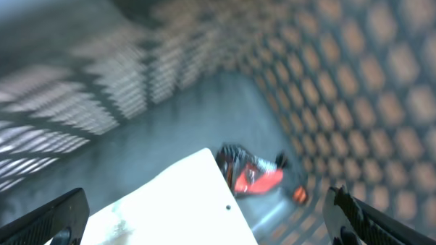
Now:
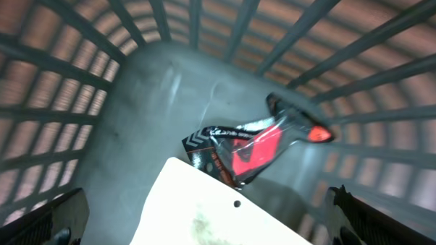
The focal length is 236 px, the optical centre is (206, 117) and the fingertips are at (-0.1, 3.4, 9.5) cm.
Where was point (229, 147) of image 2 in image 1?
[242, 166]
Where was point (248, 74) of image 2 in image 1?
[280, 131]
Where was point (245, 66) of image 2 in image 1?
[284, 125]
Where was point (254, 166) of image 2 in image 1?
[250, 189]
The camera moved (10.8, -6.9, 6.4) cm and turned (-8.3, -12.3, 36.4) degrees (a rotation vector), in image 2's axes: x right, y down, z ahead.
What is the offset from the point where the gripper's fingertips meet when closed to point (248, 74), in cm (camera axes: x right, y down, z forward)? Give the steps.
Same point in image 1: (280, 131)
Lens distortion: small
Corrected for the turn = (280, 131) rotated by (8.3, 12.3, -36.4) degrees = (321, 30)
Parallax in x = 321 − 248 = 73 px
Pixels from centre = 321 − 206 = 115 px
Depth = (focal length × move right − pixels from centre × move ahead) / parallax = (236 × 10.8 − 115 × 6.4) / 73 = (2548.8 − 736) / 73 = 1812.8 / 73 = 24.8 cm
Right of the camera = (x − centre x) × depth / focal length = (248 − 206) × 24.8 / 236 = 4.4 cm
Down from the camera = (y − centre y) × depth / focal length = (74 − 117) × 24.8 / 236 = -4.5 cm
From the fingertips = (right, down, depth) − fingertips = (4.4, -4.5, 24.8) − (-0.1, 3.4, 9.5) = (4.5, -7.9, 15.3) cm
Would the fingertips close on that exact spot? no
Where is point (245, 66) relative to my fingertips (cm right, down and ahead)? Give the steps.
Same point in image 1: (284, 125)
Lens distortion: small
Corrected for the turn = (284, 125) rotated by (8.3, 12.3, -36.4) degrees = (321, 21)
Parallax in x = 321 − 245 = 76 px
Pixels from centre = 321 − 206 = 115 px
Depth = (focal length × move right − pixels from centre × move ahead) / parallax = (236 × 10.8 − 115 × 6.4) / 76 = (2548.8 − 736) / 76 = 1812.8 / 76 = 23.9 cm
Right of the camera = (x − centre x) × depth / focal length = (245 − 206) × 23.9 / 236 = 3.9 cm
Down from the camera = (y − centre y) × depth / focal length = (66 − 117) × 23.9 / 236 = -5.2 cm
From the fingertips = (right, down, depth) − fingertips = (3.9, -5.2, 23.9) − (-0.1, 3.4, 9.5) = (4.0, -8.6, 14.4) cm
Would the fingertips close on that exact spot? no
